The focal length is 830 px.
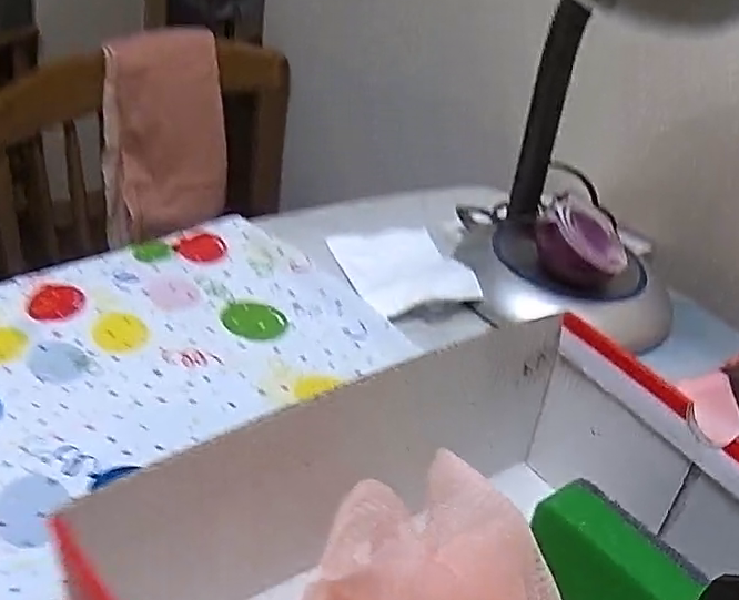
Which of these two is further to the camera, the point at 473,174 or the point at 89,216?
the point at 89,216

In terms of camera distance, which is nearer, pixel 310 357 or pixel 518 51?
pixel 310 357

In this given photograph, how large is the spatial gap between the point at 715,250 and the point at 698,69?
0.165 meters

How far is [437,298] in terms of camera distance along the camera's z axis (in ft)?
1.997

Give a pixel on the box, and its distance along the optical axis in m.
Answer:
(324, 438), 0.358 m

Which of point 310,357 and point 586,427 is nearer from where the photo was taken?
point 586,427

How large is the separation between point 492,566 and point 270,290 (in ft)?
1.122

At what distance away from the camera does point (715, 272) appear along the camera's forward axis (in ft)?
2.364

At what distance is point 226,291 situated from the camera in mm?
606

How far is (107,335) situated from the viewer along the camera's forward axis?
548 millimetres

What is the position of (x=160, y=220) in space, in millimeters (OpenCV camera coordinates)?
(-280, -114, 1104)

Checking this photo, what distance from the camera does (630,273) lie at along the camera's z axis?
63.6 centimetres

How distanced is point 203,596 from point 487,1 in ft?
2.282

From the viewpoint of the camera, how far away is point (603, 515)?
0.356 meters

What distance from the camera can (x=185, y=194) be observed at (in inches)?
43.77

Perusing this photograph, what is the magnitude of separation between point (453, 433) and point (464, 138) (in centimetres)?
57.0

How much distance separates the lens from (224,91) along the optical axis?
111.1 centimetres

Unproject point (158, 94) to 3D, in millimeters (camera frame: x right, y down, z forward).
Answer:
(-271, -275, 1045)
